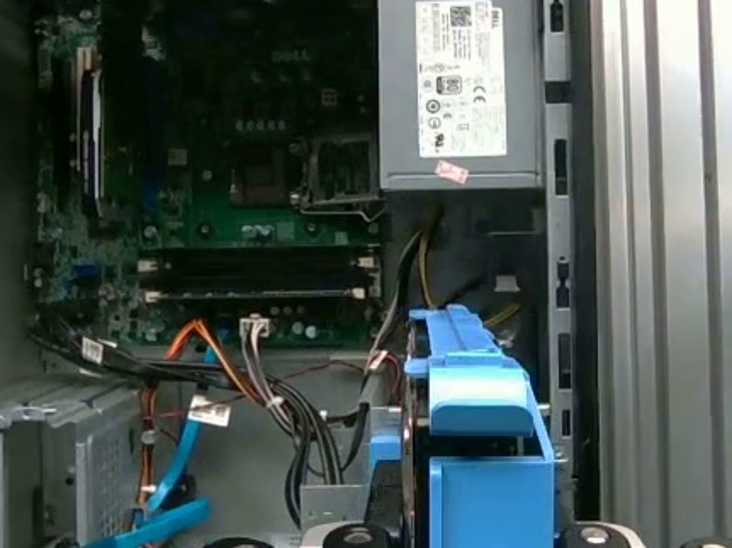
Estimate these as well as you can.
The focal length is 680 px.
Question: Quick one: depth of point (264, 131)? Answer in meters.
Answer: 0.476

Question: Quick one: depth of point (603, 104)? Answer in meters.
Answer: 0.473

Question: Quick one: depth of point (119, 285)? Answer in meters.
Answer: 0.491

Question: Quick one: depth of point (291, 431)? Answer in meters.
Answer: 0.420

Question: Quick one: depth of point (343, 433)? Answer in meters.
Answer: 0.442

